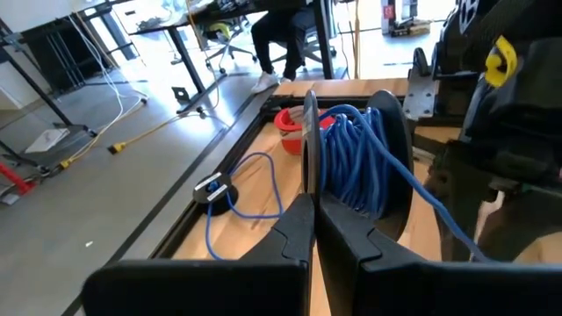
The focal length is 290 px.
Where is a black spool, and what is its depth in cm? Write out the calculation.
Location: (205, 196)
Edges: (205, 177), (223, 213)
Size in the image = √((223 - 205)² + (213 - 177)²) = 40 px
Physical size ≈ 6.9 cm
Depth = focal length × physical size / size in the image = 290 × 6.9 / 40 = 50.0 cm
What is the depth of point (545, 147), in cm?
16.3
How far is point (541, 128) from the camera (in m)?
0.163
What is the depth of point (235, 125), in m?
2.516
